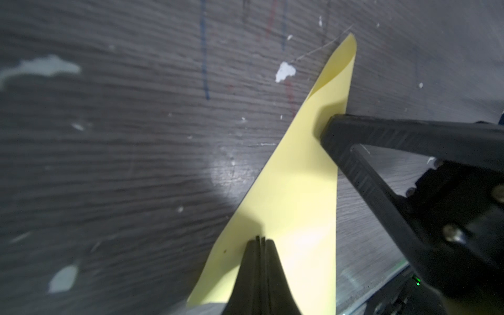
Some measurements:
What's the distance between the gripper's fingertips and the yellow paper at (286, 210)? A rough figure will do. 0.03 metres
